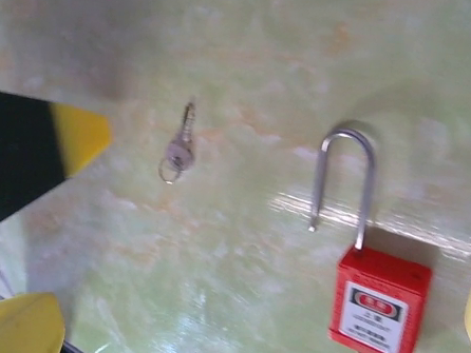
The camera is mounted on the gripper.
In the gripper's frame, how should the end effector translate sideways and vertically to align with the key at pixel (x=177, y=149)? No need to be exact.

It's 5 cm to the left and 4 cm down in the gripper's frame.

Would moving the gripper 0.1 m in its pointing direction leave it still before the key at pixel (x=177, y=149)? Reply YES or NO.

YES

